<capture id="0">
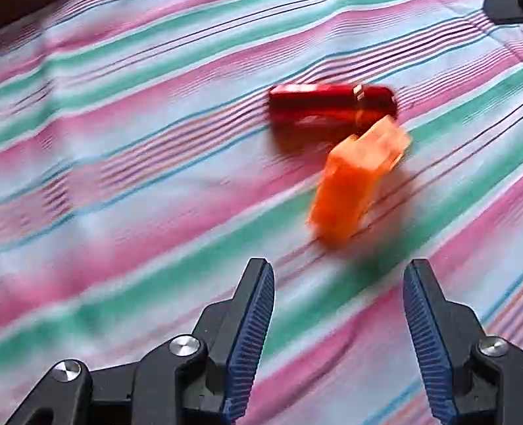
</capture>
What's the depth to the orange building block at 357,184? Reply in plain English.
The orange building block at 357,184 sits 157mm from the camera.
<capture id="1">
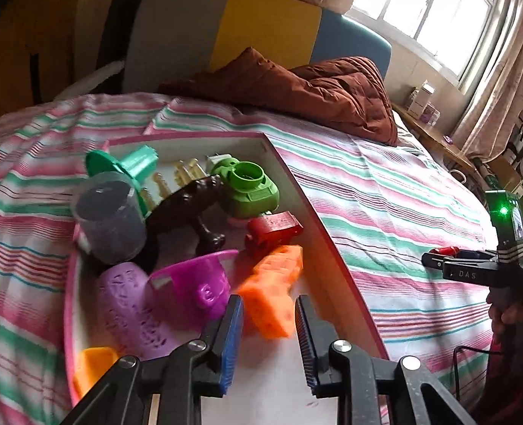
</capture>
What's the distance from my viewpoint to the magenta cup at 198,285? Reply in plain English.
In this image, the depth of the magenta cup at 198,285 is roughly 115mm.
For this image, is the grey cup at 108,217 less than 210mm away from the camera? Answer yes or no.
yes
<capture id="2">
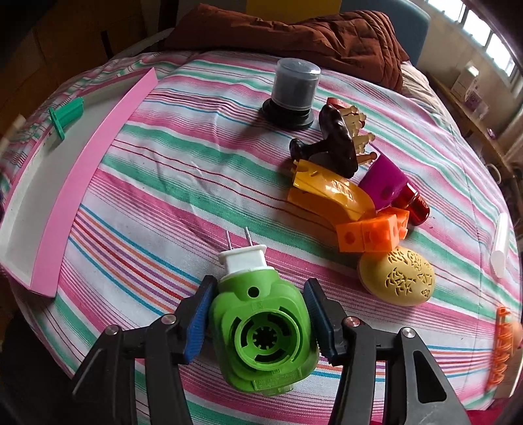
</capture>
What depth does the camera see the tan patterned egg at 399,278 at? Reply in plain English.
The estimated depth of the tan patterned egg at 399,278 from the camera is 103mm.
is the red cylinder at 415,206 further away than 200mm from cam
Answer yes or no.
no
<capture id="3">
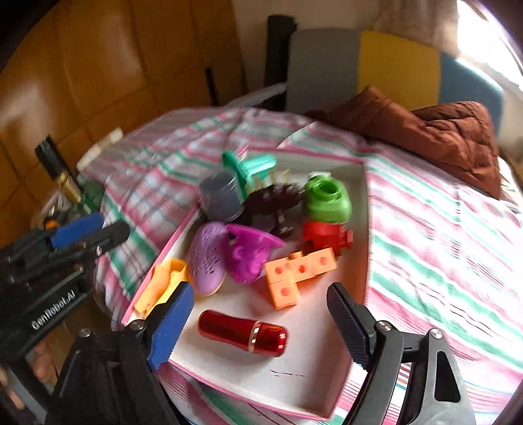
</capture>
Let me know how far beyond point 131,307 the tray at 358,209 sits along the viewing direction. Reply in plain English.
The front-to-back separation from point 131,307 back to the tray at 358,209 is 79mm.
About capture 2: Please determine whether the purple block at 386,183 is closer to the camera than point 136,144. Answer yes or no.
yes
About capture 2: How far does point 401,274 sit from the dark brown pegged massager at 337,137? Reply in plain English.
As the crow flies, the dark brown pegged massager at 337,137 to point 401,274 is 102mm.
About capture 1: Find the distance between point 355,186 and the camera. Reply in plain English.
In camera coordinates, point 355,186 has a depth of 316mm.
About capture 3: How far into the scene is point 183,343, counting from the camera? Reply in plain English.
Measured from the camera, point 183,343 is 149mm away.
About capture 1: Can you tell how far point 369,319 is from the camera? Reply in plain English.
The distance from the camera to point 369,319 comes out to 132mm.
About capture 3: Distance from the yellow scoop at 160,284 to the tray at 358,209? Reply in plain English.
A straight line from the tray at 358,209 to the yellow scoop at 160,284 would be 233mm long.
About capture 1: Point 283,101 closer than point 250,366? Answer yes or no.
no
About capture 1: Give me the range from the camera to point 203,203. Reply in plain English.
The distance between the lens and point 203,203 is 155mm.
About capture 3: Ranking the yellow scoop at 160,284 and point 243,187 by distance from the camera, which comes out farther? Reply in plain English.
Between the yellow scoop at 160,284 and point 243,187, the one lying at greater depth is point 243,187.
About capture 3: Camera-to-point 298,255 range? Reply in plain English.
Seen from the camera, point 298,255 lies at a depth of 170mm.
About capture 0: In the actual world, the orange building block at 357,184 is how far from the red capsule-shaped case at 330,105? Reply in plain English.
The vector from the orange building block at 357,184 to the red capsule-shaped case at 330,105 has a length of 64mm.
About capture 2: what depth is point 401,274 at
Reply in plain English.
Relative to the camera, point 401,274 sits at a depth of 104mm.
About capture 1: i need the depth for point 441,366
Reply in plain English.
From where the picture was taken, point 441,366 is about 140mm away.
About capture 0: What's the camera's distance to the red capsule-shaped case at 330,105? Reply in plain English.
Judging by eye, the red capsule-shaped case at 330,105 is 202mm from the camera.
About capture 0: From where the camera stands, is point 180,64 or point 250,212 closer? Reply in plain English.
For point 180,64 versus point 250,212, closer to the camera is point 250,212.
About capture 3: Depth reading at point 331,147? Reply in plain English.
Point 331,147 appears at a camera distance of 334mm.
